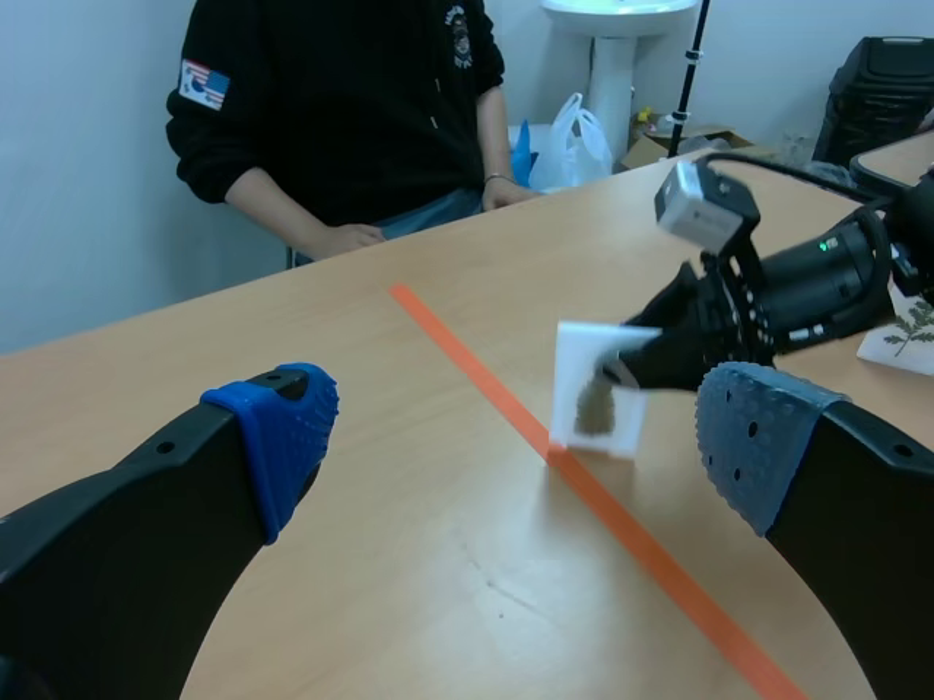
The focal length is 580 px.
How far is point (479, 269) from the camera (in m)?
0.629
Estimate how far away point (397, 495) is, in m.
0.400
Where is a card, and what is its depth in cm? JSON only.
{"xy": [585, 343], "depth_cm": 36.6}
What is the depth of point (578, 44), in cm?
242.9
